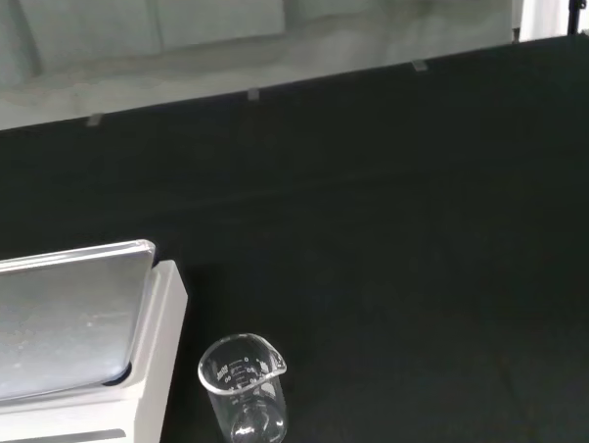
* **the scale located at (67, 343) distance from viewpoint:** 18.0 inches
